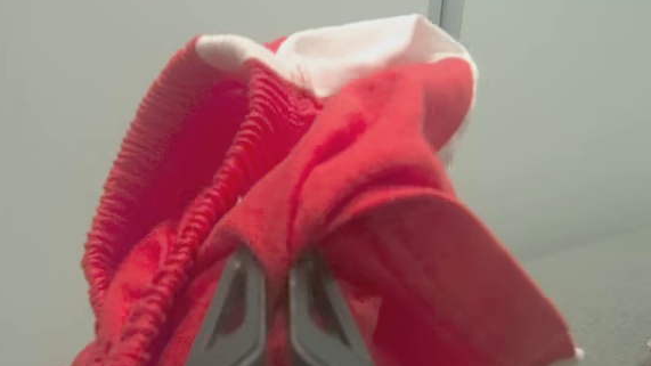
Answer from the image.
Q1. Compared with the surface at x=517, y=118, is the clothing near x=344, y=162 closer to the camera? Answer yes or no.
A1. Yes

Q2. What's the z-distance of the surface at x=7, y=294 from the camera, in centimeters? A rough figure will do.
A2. 62

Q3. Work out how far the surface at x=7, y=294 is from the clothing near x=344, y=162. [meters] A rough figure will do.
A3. 0.66

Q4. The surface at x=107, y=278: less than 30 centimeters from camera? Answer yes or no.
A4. Yes

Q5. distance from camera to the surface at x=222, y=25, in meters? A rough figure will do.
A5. 0.70

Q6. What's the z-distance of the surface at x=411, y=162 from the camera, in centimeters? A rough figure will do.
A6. 9

